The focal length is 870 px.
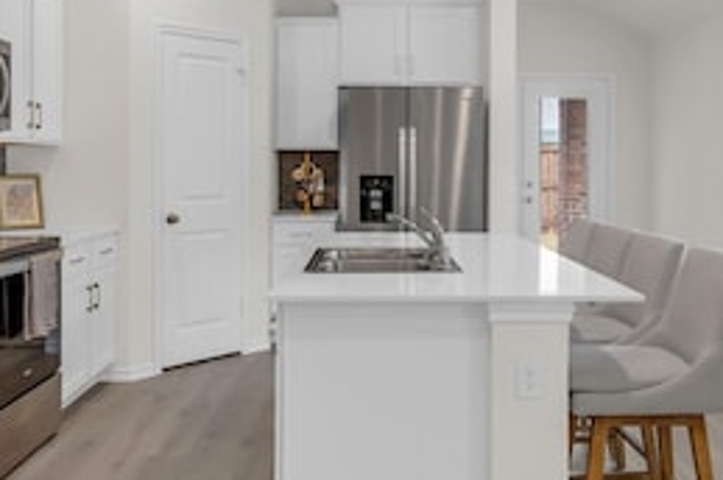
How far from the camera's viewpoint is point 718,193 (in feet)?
20.5

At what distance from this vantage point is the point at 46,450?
3.90m

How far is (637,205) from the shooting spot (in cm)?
751

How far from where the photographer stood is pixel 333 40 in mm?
5913

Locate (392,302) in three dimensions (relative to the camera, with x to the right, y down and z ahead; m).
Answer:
(0.09, 0.17, 2.53)

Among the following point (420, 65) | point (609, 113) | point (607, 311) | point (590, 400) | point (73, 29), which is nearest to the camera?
point (590, 400)

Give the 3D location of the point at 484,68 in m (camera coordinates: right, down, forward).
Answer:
(0.83, -1.16, 5.75)

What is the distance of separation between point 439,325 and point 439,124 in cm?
318

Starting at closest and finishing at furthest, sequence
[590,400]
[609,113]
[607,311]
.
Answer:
[590,400] → [607,311] → [609,113]

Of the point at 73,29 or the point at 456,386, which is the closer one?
the point at 456,386

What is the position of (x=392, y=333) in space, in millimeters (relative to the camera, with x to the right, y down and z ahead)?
(94, 268, 2613)

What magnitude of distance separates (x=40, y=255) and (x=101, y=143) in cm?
137

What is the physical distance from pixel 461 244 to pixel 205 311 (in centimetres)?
207

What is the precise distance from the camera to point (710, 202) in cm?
639

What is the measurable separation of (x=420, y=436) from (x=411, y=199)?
313cm

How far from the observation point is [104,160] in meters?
4.93

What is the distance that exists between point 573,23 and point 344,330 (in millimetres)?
5558

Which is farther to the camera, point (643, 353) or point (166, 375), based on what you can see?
point (166, 375)

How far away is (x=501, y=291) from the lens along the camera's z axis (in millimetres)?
2535

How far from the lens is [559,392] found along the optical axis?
2.59 m

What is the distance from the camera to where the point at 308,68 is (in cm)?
595

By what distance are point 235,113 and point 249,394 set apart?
1773 millimetres

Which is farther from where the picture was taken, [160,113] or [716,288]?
[160,113]
